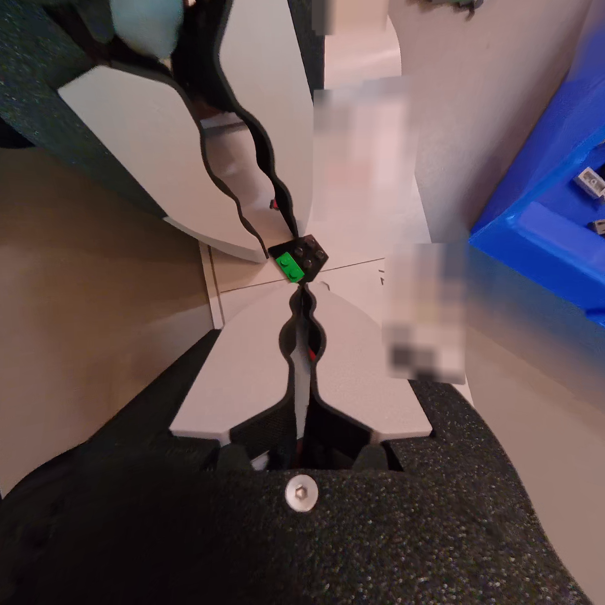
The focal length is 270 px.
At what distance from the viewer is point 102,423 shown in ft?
0.484

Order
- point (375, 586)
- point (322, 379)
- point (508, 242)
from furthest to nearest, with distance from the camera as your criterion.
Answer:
point (508, 242) → point (322, 379) → point (375, 586)

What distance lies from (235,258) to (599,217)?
203 millimetres

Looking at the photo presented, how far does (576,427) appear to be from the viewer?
143mm

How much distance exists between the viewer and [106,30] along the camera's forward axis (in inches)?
2.63

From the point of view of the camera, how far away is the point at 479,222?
0.148 meters

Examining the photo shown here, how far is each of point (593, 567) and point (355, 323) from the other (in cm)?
18.8

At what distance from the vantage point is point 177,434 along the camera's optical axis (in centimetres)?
6.4

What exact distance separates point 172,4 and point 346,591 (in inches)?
5.74

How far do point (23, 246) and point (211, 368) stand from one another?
15.7 centimetres

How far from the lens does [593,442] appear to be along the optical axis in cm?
14.2

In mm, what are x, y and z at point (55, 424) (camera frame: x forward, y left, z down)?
(148, 131, 65)

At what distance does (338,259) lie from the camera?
0.153 m

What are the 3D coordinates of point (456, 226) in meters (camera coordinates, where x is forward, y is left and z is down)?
(0.154, -0.088, -0.043)

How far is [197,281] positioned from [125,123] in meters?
0.084

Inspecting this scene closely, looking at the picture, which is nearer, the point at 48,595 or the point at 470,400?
the point at 48,595

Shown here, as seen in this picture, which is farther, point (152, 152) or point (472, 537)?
point (152, 152)

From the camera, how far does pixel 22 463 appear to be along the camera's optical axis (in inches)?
5.75

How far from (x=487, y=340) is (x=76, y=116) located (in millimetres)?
191

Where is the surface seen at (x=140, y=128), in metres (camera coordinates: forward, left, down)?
(0.082, 0.047, -0.051)

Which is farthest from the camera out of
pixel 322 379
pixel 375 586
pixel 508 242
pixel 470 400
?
pixel 470 400

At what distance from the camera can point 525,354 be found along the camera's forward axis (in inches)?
5.79

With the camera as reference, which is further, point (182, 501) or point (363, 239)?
point (363, 239)
